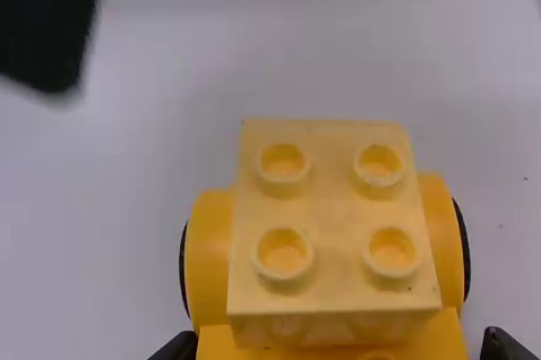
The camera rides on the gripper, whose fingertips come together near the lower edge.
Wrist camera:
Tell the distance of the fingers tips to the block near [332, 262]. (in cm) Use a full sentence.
From the fingertips, the distance to the block near [332, 262] comes to 3.3 cm.
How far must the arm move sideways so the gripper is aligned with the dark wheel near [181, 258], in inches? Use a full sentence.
The arm's lateral step to align the jaws with the dark wheel near [181, 258] is 1.4 in left.
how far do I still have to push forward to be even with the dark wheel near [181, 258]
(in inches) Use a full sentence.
The forward distance from the fingertips along the gripper's axis to the dark wheel near [181, 258] is 0.4 in.
